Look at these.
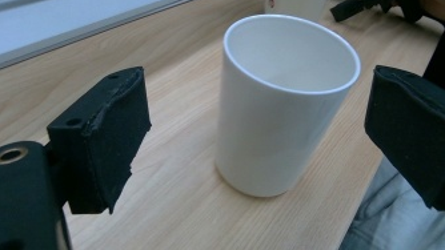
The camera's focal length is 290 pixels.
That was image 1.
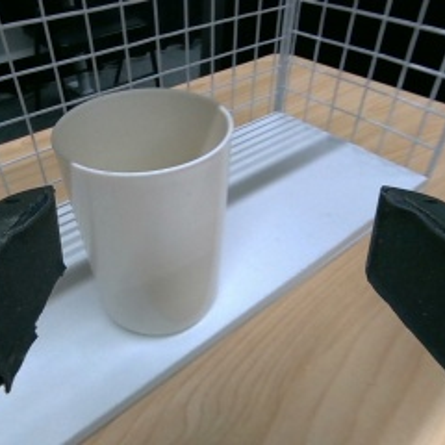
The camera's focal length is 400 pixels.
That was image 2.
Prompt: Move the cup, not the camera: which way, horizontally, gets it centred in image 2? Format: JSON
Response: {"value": "right"}

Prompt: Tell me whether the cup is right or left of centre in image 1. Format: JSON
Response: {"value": "right"}

